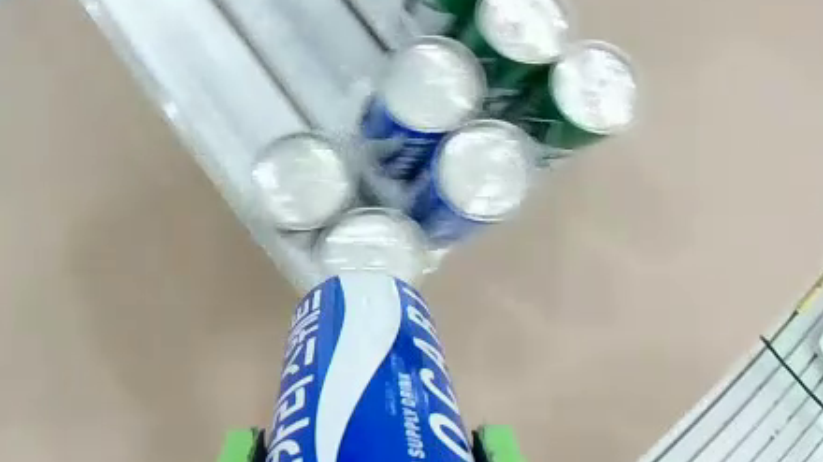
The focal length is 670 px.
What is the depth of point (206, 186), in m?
0.457
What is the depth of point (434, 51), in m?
0.331
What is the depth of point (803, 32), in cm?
51.0
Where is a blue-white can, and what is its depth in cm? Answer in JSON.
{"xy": [476, 184], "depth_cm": 32.7}
